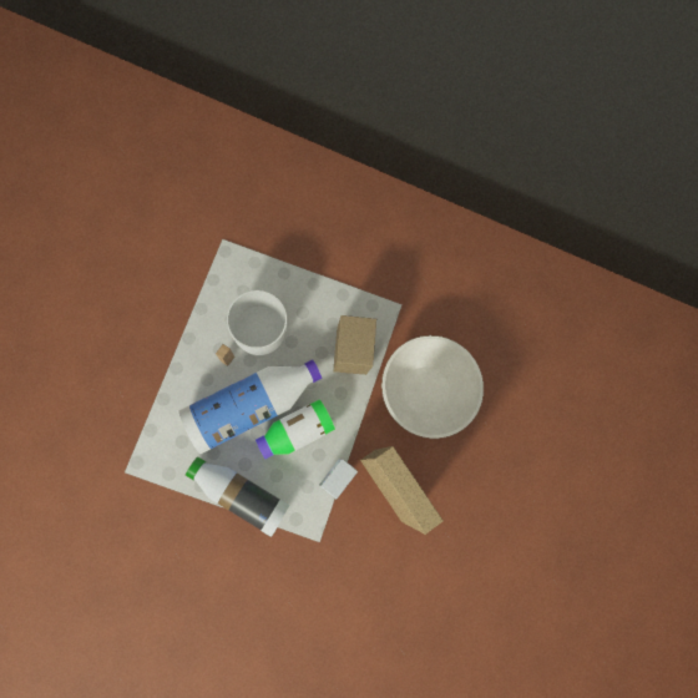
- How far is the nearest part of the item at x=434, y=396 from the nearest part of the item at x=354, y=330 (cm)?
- 1.9 centimeters.
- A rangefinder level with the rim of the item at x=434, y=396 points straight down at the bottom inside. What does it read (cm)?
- 4.8 centimeters.
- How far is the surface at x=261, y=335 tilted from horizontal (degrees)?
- 0 deg.
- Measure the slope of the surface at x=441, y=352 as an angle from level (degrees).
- 56 deg.
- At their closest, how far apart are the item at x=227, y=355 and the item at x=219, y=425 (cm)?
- 3.1 centimeters.
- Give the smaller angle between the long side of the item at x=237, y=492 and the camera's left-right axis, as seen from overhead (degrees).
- 31 deg.
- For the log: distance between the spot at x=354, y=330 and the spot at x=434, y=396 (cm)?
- 16.8 centimeters.
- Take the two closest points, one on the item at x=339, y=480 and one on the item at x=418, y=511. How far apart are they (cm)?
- 1.7 centimeters.
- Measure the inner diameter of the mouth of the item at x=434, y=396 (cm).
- 13.3 centimeters.
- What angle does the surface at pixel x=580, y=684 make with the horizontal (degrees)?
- 0 deg.
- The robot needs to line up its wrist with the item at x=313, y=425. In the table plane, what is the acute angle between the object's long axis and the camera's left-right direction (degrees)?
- 28 deg.
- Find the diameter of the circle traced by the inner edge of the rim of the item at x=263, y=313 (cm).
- 7.6 centimeters.
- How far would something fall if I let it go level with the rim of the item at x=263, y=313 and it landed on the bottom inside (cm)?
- 6.4 centimeters.
